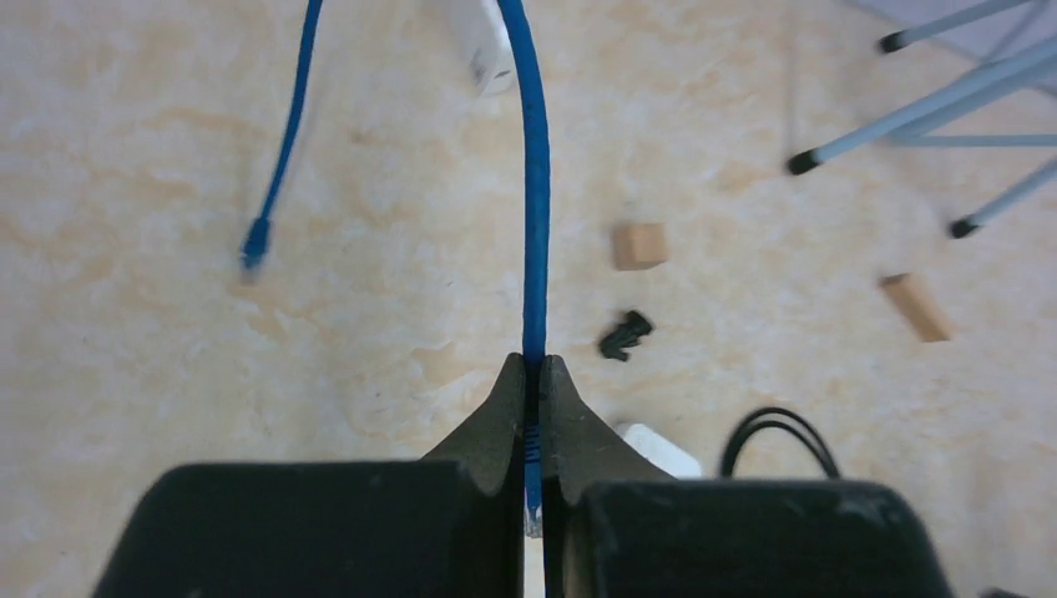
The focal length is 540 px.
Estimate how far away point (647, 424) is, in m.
0.41
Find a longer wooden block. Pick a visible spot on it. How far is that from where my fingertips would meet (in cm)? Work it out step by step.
Where the fingertips would meet: at (537, 369), depth ≈ 14.9 cm
Longer wooden block: at (908, 293), depth ≈ 50.3 cm
Ahead = object depth − fingertip depth = 50.3 − 14.9 = 35.4 cm
Right of the fingertips ≈ 35.0 cm
Down from the fingertips ≈ -2.5 cm
Distance = √(ahead² + right² + down²) = √(35.4² + 35.0² + (-2.5)²) = 49.8 cm
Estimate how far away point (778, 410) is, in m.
0.45
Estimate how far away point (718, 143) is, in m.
0.49
